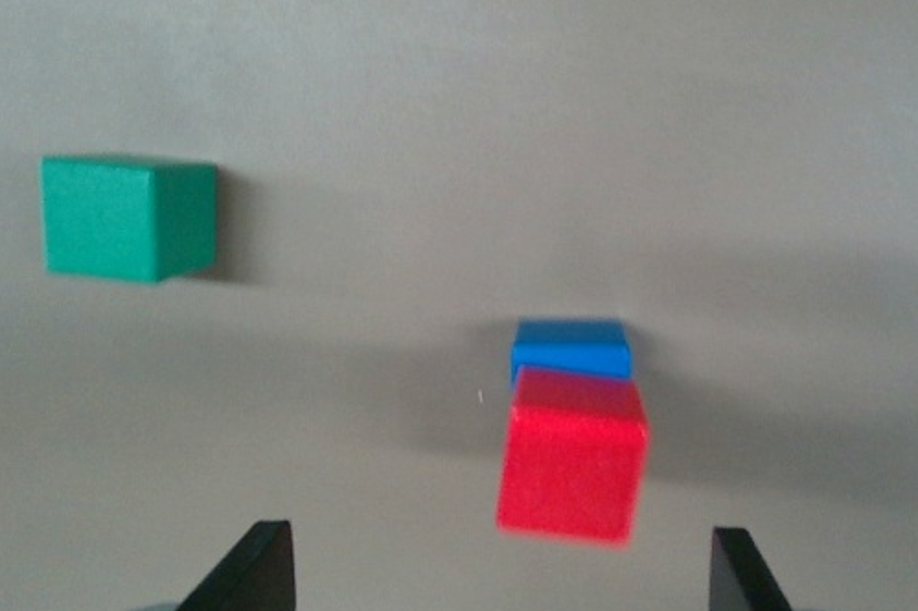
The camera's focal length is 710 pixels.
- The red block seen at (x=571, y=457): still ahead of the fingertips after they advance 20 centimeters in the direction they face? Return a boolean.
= False
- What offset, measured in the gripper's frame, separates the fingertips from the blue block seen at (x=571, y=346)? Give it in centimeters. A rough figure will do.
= right: 2, up: 2 and forward: 14
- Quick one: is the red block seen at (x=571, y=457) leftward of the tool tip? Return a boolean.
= False
